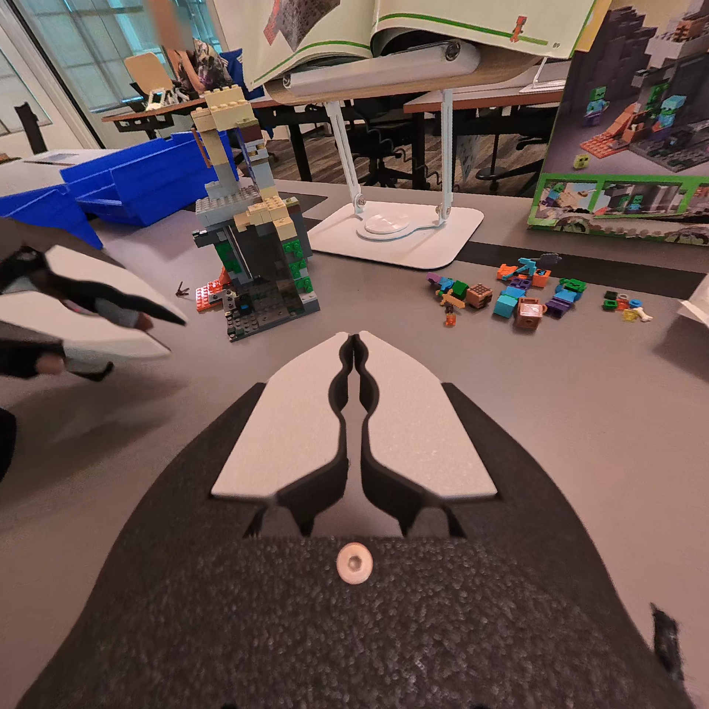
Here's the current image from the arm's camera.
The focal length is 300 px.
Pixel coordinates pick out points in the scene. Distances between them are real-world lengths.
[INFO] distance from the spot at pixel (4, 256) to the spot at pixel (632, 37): 48.6 centimeters
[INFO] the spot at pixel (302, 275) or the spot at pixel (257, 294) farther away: the spot at pixel (257, 294)
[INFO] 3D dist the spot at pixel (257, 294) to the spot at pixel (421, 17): 26.9 centimeters
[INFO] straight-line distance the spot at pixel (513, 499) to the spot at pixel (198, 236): 35.8 centimeters
